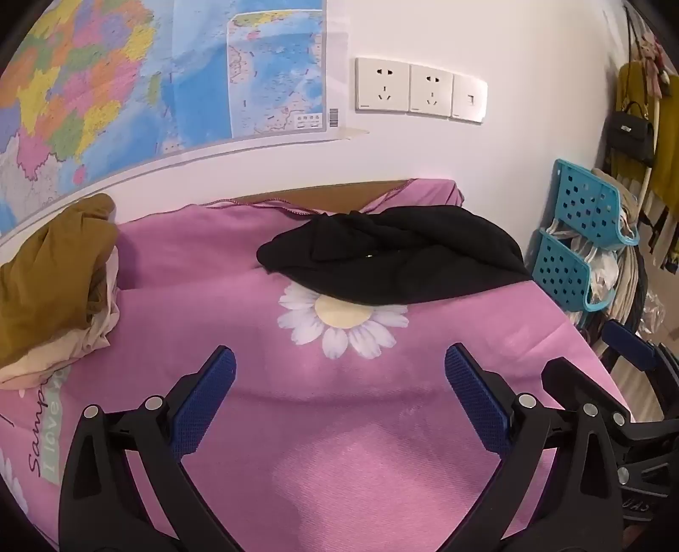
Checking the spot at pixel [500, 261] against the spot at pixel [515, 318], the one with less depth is the spot at pixel [515, 318].
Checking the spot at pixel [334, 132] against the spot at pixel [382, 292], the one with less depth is the spot at pixel [382, 292].
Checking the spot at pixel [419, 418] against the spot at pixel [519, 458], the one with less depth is the spot at pixel [519, 458].
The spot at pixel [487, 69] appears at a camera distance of 0.32 m.
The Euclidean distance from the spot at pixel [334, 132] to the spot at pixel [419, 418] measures 0.35 m.
